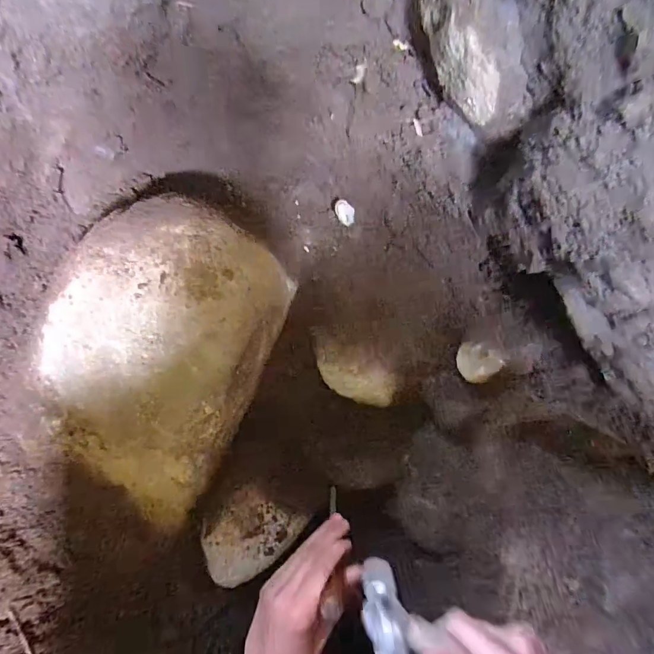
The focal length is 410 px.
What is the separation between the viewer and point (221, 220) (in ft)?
1.290

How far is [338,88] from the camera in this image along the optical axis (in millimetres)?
423

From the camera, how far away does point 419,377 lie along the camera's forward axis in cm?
48.1

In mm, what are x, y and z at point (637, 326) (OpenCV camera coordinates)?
(241, -1, 320)

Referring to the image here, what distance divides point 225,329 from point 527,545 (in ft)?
1.421

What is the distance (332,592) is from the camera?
358mm

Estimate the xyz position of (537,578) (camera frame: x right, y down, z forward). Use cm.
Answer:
(24.4, 29.3, 47.9)

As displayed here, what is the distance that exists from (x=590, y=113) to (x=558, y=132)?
0.024m

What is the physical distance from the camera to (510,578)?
48.7 centimetres

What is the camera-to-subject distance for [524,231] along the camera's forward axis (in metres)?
0.367

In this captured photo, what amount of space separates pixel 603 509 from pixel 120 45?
666 millimetres

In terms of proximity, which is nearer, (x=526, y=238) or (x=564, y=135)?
(x=564, y=135)

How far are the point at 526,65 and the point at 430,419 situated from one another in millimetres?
382

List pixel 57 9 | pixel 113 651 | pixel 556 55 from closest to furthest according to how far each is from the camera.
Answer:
pixel 556 55
pixel 57 9
pixel 113 651

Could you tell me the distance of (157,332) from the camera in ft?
1.202

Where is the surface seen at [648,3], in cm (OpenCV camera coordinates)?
(18.6, -18.7, 23.8)

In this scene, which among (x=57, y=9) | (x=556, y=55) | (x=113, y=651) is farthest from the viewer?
(x=113, y=651)

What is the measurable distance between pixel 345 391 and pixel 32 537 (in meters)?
0.362

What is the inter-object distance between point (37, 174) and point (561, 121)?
46.6 cm

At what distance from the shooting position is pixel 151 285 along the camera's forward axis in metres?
0.365

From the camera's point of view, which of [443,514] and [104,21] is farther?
[443,514]

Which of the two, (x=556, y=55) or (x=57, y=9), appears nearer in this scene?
(x=556, y=55)

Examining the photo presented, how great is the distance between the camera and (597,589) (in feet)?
1.498
